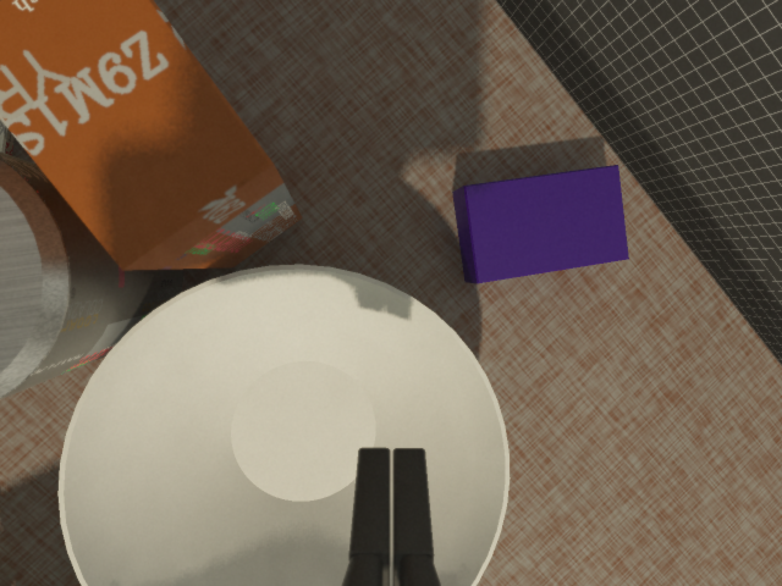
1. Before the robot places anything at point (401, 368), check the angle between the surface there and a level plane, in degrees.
48 deg.
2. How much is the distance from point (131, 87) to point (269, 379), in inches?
6.2 inches.
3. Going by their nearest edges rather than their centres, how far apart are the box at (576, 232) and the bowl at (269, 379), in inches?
1.7 inches.
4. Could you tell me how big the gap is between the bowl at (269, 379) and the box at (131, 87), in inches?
0.2 inches.
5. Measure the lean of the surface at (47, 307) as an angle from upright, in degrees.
46 deg.
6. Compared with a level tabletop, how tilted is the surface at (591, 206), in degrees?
0 deg.
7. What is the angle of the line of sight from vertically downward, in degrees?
8 deg.
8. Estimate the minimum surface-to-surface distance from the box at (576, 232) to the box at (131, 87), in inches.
3.0 inches.
